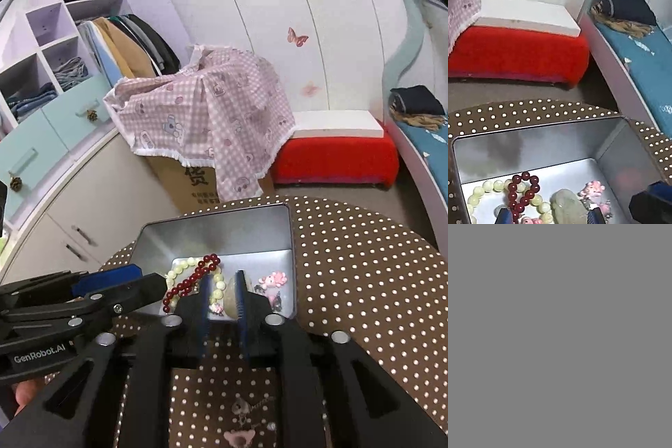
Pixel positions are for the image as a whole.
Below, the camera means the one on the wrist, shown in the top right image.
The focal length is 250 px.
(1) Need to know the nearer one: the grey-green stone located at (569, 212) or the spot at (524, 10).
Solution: the grey-green stone located at (569, 212)
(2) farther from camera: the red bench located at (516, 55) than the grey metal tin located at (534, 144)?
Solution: yes
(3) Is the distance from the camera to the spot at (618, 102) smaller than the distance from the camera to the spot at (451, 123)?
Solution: no
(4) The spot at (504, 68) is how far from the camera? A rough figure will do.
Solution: about 125 cm
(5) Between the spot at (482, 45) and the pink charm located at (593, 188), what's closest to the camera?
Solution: the pink charm located at (593, 188)
